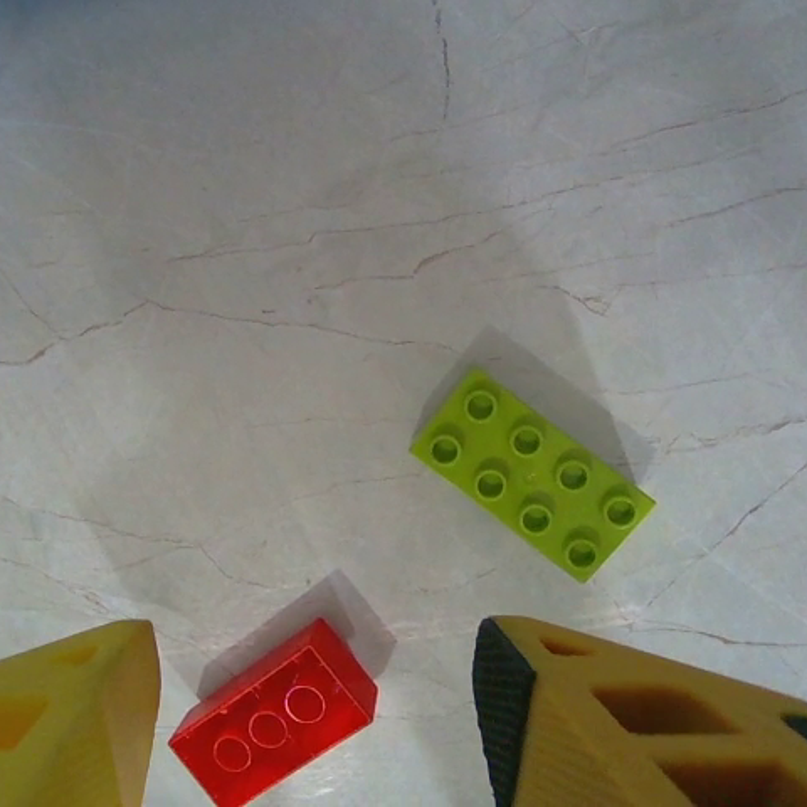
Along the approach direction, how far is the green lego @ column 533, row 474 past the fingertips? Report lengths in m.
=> 0.093
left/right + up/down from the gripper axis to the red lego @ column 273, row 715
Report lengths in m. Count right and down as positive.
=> (-0.013, 0.111)
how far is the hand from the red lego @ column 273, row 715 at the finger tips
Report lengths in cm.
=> 13.6
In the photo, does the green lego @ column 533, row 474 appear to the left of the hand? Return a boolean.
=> false
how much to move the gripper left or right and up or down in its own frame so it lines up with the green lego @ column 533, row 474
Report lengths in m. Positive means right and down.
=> (0.063, 0.029)
